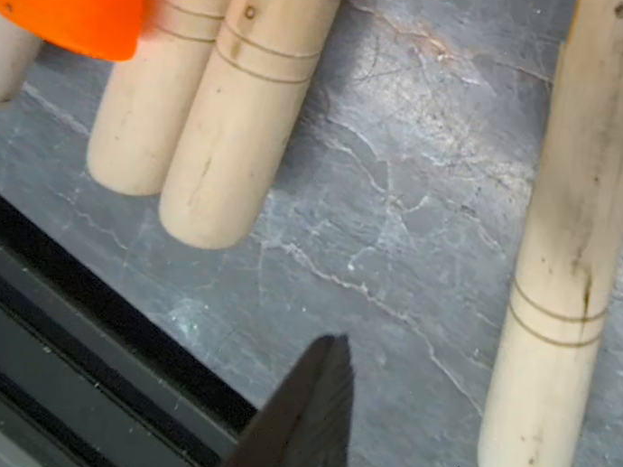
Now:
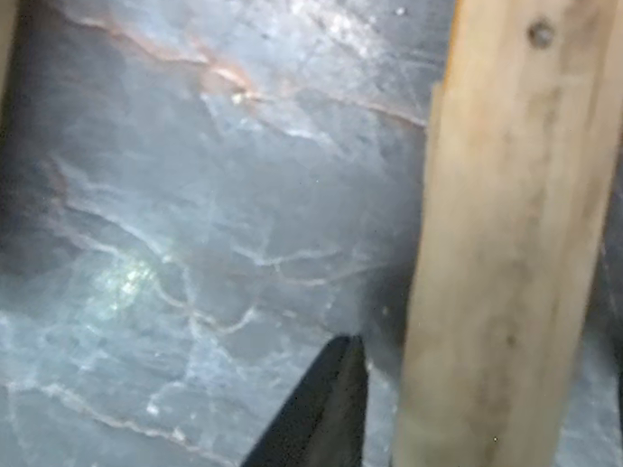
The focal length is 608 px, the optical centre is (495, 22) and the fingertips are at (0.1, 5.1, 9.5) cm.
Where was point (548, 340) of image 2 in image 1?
[616, 185]
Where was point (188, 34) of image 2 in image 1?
[418, 19]
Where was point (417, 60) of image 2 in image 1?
[546, 41]
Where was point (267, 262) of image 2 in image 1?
[441, 164]
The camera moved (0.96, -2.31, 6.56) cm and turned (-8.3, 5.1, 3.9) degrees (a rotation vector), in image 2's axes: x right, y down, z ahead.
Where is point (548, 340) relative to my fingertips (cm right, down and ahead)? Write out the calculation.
Match in image 1: (616, 185)
Lens distortion: small
Corrected for the turn = (616, 185) rotated by (8.3, -5.1, -3.9) degrees = (565, 86)
Parallax in y = 86 - 340 = -254 px
Pixels from centre = 86 - 22 = 64 px
Depth = (focal length * move down - pixels from centre * move ahead) / parallax = (608 * (-2.31) - 64 * 6.56) / (-254) = (-1404.48 - 419.84) / (-254) = -1824.32 / (-254) = 7.2 cm
Right of the camera ≈ 0.6 cm
Down from the camera ≈ 3.5 cm
Offset = (right, down, depth) - fingertips = (0.6, 3.5, 7.2) - (0.1, 5.1, 9.5) = (0.5, -1.6, -2.3) cm
Between the fingers? no
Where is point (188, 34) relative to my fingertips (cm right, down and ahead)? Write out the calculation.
Match in image 1: (418, 19)
Lens distortion: small
Corrected for the turn = (418, 19) rotated by (8.3, -5.1, -3.9) degrees = (358, -63)
Parallax in x = 358 - 188 = 170 px
Pixels from centre = 358 - 495 = -137 px
Depth = (focal length * move right - pixels from centre * move ahead) / parallax = (608 * 0.96 - (-137) * 6.56) / 170 = (583.68 - (-898.72)) / 170 = 1482.4 / 170 = 8.7 cm
Right of the camera = (x - centre x) * depth / focal length = (188 - 495) * 8.7 / 608 = -4.4 cm
Down from the camera = (y - centre y) * depth / focal length = (34 - 22) * 8.7 / 608 = 0.2 cm
Offset = (right, down, depth) - fingertips = (-4.4, 0.2, 8.7) - (0.1, 5.1, 9.5) = (-4.5, -4.9, -0.8) cm
Between the fingers? no
